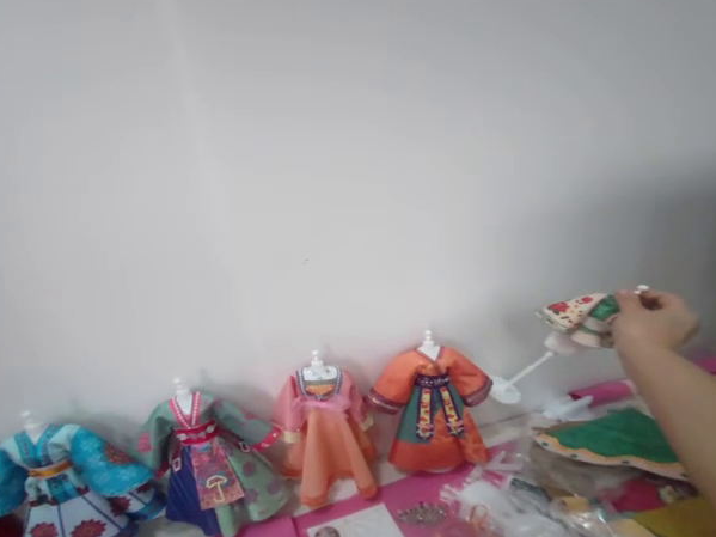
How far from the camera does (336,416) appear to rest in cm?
43.3

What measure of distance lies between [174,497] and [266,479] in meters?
0.115

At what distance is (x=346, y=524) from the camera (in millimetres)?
401

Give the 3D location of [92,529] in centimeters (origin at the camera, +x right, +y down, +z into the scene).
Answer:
(-29.0, 37.7, 33.6)

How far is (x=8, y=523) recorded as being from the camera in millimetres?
341

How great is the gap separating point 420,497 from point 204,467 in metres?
0.282

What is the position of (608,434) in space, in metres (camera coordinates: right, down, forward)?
(0.337, 0.300, 0.502)

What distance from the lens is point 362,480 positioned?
17.24 inches

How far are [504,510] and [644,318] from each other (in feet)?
1.043

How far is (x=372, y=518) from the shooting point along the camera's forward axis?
0.409 metres

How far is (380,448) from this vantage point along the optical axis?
0.524m

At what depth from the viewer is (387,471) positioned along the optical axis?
50.7cm

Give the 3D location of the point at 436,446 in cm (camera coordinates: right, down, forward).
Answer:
(10.6, 32.2, 48.1)

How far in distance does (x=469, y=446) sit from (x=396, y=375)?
0.177m

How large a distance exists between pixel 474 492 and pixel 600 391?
15.09 inches

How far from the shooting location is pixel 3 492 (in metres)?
0.312

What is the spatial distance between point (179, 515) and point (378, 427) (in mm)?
296

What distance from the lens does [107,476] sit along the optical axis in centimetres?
33.2
